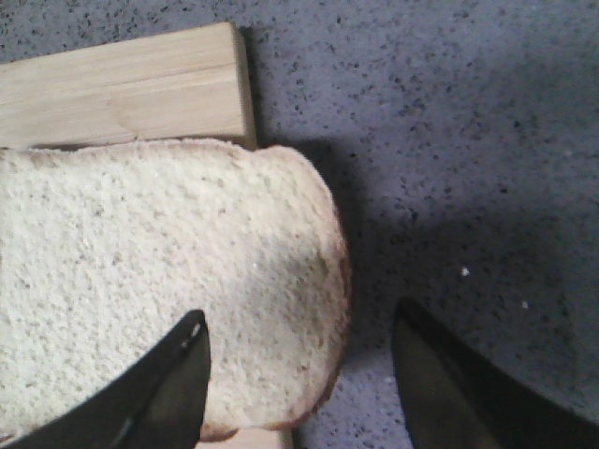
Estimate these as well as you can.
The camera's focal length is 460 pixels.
[request] Which one is closer up, the point at column 401, row 309 or the point at column 292, row 430?
(1) the point at column 401, row 309
(2) the point at column 292, row 430
[reply] (1) the point at column 401, row 309
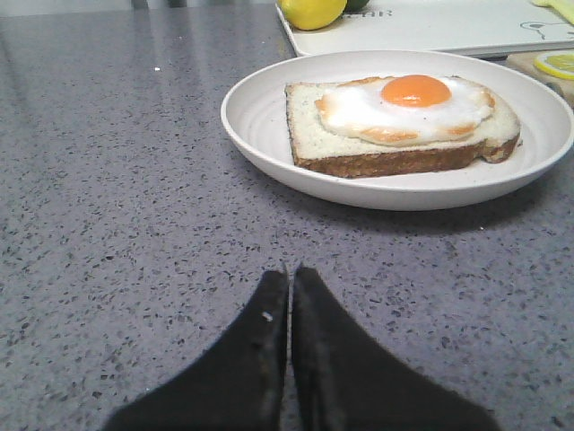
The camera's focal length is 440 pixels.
[request] Which one is closer up, the point at column 121, row 316 or the point at column 238, row 388?
(1) the point at column 238, row 388
(2) the point at column 121, row 316
[reply] (1) the point at column 238, row 388
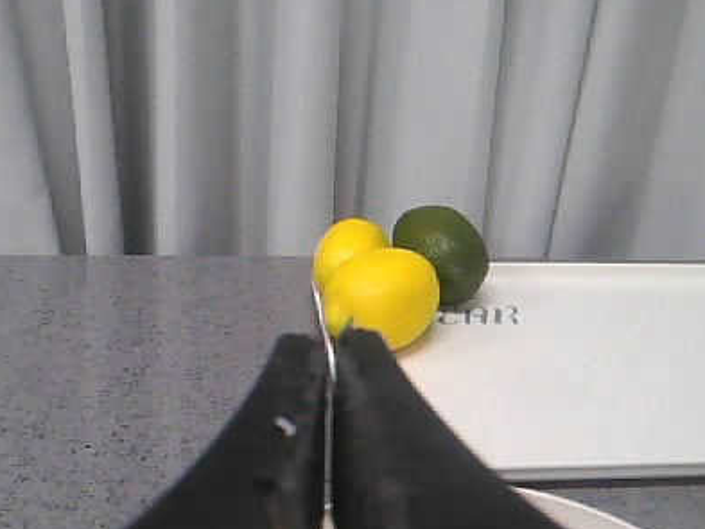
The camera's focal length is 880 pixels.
[request] Which one is closer up, the point at column 587, row 303 or the point at column 429, row 526?
(1) the point at column 587, row 303
(2) the point at column 429, row 526
[reply] (2) the point at column 429, row 526
